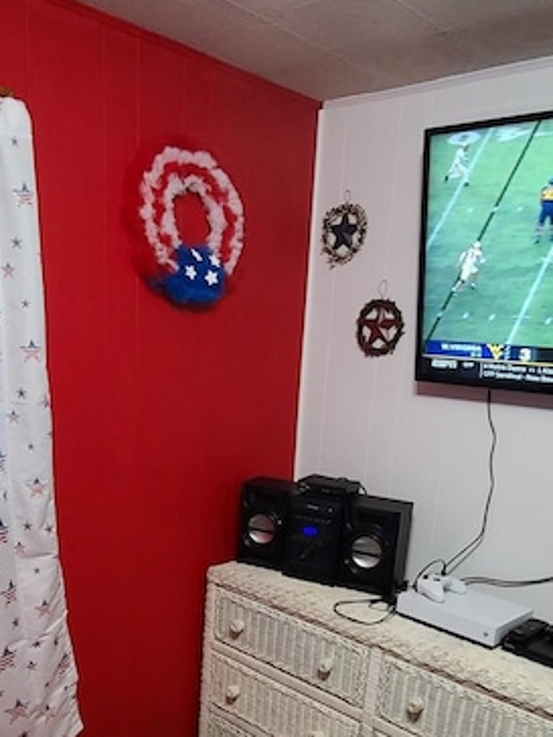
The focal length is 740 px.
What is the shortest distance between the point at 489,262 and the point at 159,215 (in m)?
0.95

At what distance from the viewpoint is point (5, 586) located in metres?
1.88

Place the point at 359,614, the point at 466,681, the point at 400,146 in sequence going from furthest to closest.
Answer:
the point at 400,146 > the point at 359,614 > the point at 466,681

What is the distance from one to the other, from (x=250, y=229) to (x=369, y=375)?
2.05ft

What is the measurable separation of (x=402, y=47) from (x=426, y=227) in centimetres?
47

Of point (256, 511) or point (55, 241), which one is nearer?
point (55, 241)

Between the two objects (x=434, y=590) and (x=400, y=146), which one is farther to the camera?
(x=400, y=146)

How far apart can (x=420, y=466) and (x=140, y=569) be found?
994mm

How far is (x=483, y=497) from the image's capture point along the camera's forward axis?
234 centimetres

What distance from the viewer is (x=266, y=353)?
2.68m

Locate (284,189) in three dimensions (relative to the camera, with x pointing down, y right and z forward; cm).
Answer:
(-56, 2, 270)

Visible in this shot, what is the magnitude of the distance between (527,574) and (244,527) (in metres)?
0.95

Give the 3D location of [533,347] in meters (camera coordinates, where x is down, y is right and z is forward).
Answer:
(-0.03, 0.72, 2.16)

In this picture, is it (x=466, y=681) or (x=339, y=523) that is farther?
(x=339, y=523)

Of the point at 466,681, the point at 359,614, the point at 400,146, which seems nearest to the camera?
the point at 466,681

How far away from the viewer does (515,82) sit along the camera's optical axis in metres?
2.39

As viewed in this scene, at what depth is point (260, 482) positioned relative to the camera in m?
2.51

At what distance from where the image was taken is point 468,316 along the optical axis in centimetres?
231

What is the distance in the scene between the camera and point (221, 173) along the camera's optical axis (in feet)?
8.01

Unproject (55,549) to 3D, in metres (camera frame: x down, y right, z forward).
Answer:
(0.52, -0.62, 2.00)

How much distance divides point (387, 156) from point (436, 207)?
0.35 metres

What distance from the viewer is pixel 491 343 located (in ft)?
7.39

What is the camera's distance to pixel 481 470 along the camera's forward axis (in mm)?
2343
